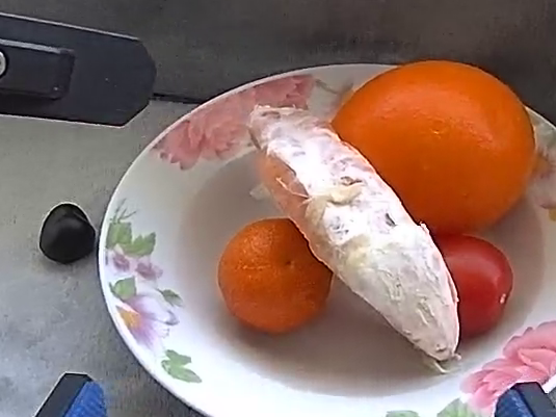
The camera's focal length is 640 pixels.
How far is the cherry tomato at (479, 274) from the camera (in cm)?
20.0
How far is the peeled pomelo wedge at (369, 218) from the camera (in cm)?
18.7
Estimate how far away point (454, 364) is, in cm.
18.9
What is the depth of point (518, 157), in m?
0.202
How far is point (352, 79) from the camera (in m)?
0.276
